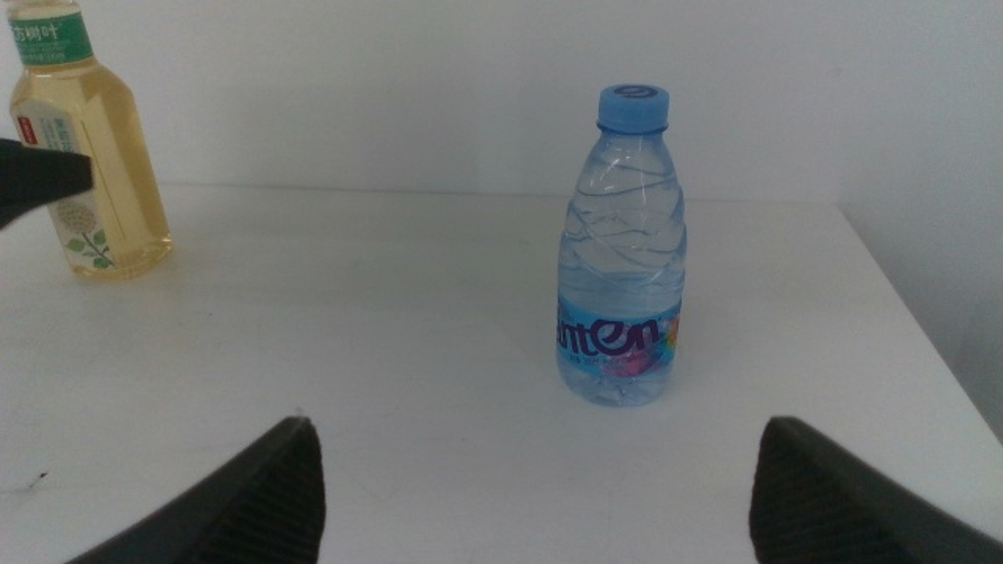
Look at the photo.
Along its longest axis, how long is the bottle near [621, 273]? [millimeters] 165
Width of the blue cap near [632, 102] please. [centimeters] 3.0
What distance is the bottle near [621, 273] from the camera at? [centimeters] 34.4
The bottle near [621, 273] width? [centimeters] 6.1
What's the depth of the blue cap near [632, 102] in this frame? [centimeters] 31.2
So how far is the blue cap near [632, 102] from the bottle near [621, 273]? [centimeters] 8.1
